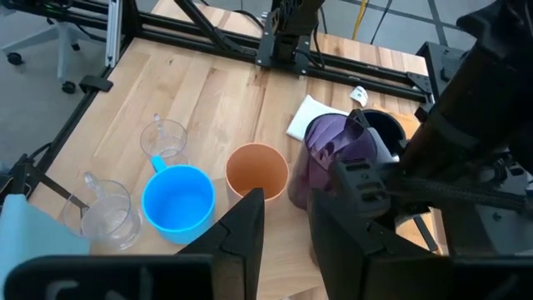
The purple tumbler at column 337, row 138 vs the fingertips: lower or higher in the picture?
Higher.
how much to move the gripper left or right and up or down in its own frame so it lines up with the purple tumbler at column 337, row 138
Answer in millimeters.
85 millimeters right, 53 millimeters down.
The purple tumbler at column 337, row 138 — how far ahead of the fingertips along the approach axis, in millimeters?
About 242 millimeters.
